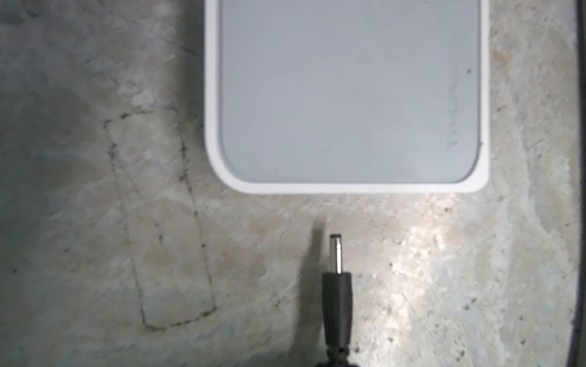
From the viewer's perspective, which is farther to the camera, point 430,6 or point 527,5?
point 527,5

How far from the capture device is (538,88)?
0.108 meters

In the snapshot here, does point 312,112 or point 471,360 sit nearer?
point 312,112

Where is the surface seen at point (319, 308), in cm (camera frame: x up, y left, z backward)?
(-3.4, -0.8, -10.1)

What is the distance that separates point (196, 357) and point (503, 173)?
107mm

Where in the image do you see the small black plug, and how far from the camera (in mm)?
(336,292), 90 mm

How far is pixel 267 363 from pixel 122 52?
0.291 feet

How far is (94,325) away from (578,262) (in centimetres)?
15.1

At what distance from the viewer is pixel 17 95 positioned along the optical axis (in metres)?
0.094

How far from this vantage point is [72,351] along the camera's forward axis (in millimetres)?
95

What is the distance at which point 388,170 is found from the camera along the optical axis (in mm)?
82

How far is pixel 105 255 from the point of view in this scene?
3.78 inches

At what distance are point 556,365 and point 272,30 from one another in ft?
0.443

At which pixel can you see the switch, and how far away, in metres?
[347, 27], 0.082 metres

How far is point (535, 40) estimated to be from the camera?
0.353ft

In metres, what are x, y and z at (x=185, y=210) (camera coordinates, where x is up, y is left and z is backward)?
(-0.007, 0.028, -0.098)

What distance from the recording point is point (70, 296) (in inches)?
3.75

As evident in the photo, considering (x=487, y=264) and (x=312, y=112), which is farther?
(x=487, y=264)

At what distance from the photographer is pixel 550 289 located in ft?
0.353
